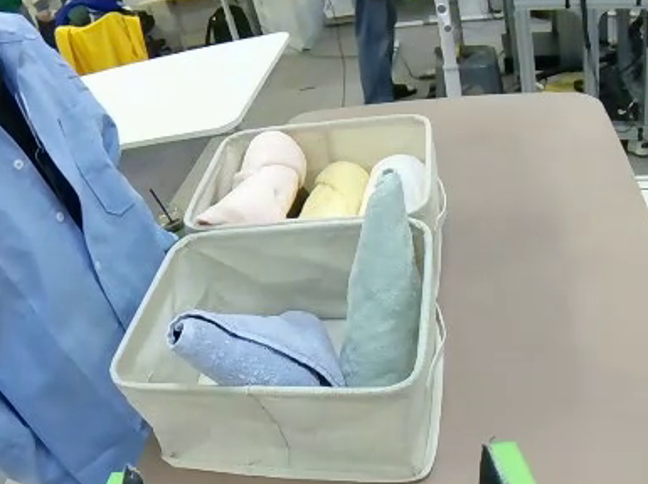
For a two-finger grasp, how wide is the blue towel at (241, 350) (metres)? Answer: ~0.062 m
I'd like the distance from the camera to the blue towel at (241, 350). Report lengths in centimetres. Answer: ~49.7 cm
